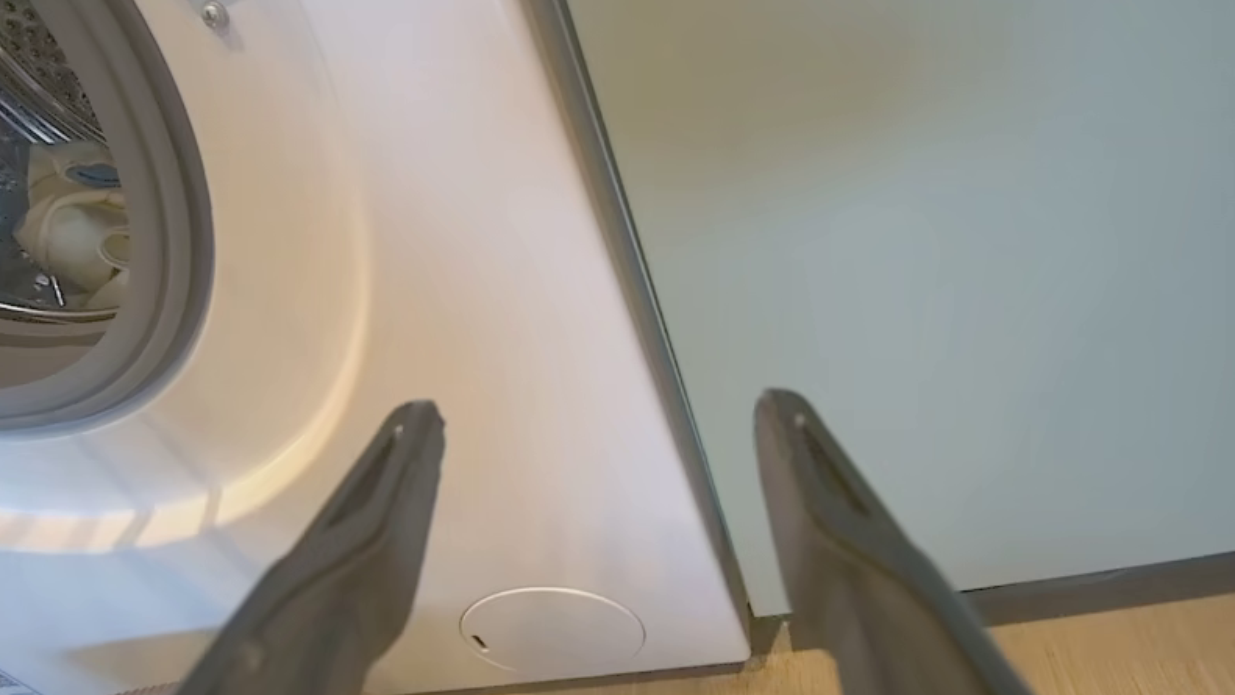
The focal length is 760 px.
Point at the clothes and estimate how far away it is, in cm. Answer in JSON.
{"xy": [72, 219], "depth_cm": 49.9}
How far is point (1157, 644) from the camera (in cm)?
45.3
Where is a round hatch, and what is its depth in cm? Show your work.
Position in the image: (551, 630)
Opposite edges: (461, 631), (644, 631)
Size in the image = 644 − 461 = 183 px
Real size ≈ 11.3 cm
Depth = focal length × real size ÷ size in the image = 760 × 11.3 ÷ 183 = 46.9 cm
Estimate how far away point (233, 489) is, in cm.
40.5
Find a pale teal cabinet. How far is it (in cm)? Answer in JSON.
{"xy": [1089, 152], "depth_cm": 25.7}
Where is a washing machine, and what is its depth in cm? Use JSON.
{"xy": [417, 227], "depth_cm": 28.7}
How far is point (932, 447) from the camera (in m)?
0.350
